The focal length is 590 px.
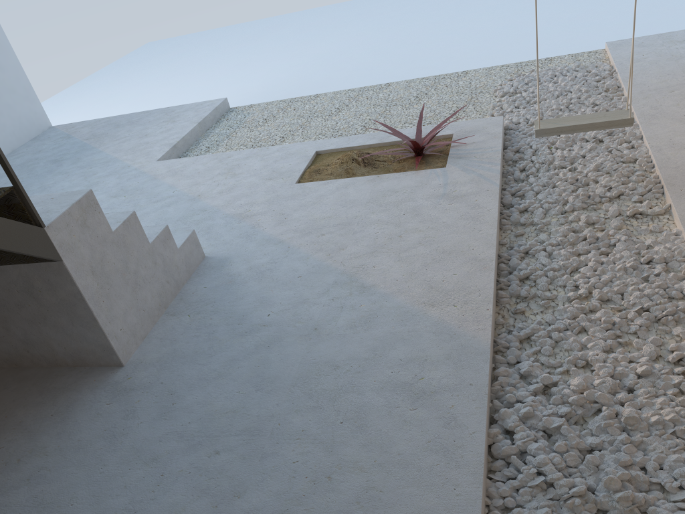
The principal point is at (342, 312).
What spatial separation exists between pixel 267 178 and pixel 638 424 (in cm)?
301

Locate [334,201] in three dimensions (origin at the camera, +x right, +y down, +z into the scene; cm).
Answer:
(-5, -69, 365)

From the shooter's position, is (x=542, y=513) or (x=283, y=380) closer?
(x=542, y=513)

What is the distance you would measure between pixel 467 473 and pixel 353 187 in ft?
7.64

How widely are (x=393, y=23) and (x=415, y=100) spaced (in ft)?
22.6

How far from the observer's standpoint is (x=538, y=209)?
127 inches

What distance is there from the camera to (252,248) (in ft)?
11.1

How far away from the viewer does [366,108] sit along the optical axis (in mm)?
5333

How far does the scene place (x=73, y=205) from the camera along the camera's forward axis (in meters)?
2.45

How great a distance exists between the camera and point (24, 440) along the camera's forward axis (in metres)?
2.46

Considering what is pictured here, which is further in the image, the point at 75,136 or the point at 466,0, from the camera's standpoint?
the point at 466,0

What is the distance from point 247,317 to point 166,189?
208 cm

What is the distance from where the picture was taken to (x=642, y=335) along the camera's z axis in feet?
7.57

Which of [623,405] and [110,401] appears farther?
[110,401]

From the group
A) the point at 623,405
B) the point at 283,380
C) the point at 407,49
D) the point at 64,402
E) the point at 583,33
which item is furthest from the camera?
the point at 407,49

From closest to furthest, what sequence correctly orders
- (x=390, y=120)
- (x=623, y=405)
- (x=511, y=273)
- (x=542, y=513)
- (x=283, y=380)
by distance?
(x=542, y=513), (x=623, y=405), (x=283, y=380), (x=511, y=273), (x=390, y=120)

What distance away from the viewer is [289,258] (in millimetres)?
3200

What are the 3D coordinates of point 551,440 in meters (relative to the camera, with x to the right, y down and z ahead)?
(0.71, 0.43, 2.02)

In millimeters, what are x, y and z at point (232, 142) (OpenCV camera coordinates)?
(-1001, -1546, 5373)

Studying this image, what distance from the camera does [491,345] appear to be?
7.61ft

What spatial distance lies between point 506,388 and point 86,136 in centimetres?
570

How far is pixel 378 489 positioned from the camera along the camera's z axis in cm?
187

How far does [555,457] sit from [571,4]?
31.4 feet
